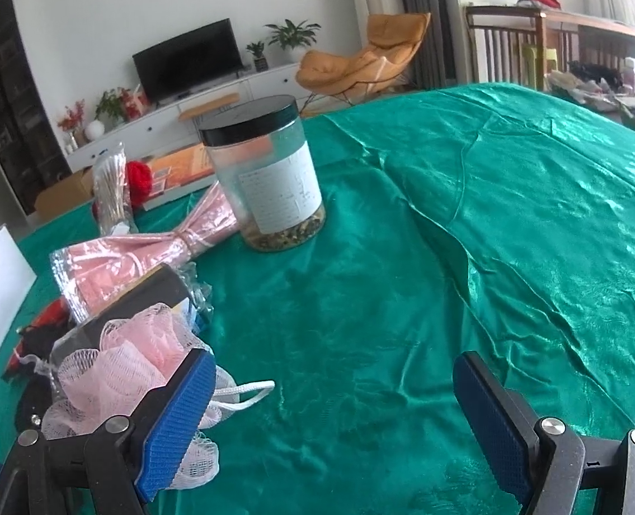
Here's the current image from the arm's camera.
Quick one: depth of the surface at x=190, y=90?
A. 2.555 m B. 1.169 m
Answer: A
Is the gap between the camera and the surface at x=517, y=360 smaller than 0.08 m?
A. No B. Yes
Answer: A
